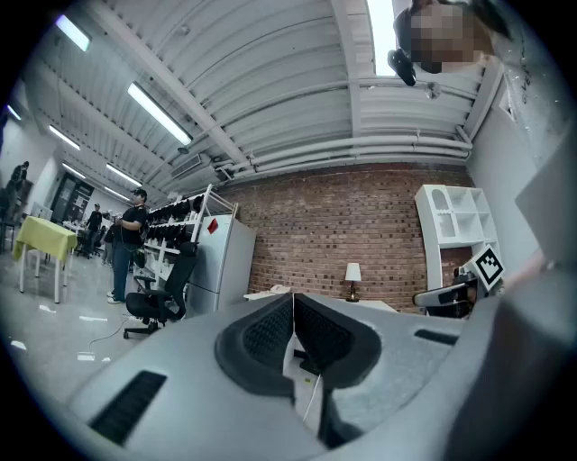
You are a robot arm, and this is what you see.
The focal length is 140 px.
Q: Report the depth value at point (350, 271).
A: 124.7 cm.
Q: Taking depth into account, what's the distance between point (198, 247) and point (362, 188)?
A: 218.9 cm.
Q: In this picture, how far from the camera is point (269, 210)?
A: 202.3 cm.
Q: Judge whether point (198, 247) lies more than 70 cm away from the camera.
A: Yes.
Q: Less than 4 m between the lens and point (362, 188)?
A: Yes.
